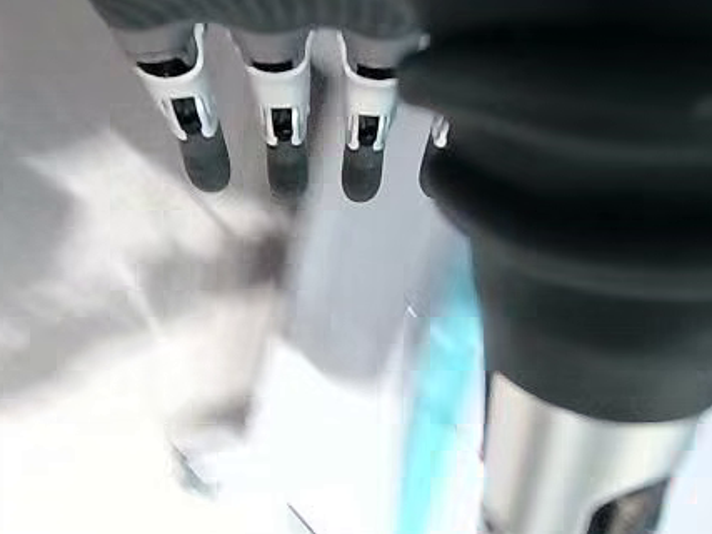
How far away from the viewer does the surface at column 80, row 7 sit? -> 54.3 cm
How far away from the viewer does the surface at column 14, row 90 sit? -> 51.8 cm
How far away from the viewer does the surface at column 125, row 506 sit? -> 64.8 cm
How far away from the viewer does the surface at column 140, row 359 sit? -> 62.5 cm
How far away from the viewer does the surface at column 421, row 344 sit? -> 40.9 cm
How far away from the viewer does the surface at column 122, row 221 sit? -> 58.8 cm
Compute the depth of the surface at column 115, row 149 in camera coordinates. -> 57.4 cm
Any idea how far the surface at column 125, row 506 is from the surface at column 140, row 359? -> 21.5 cm
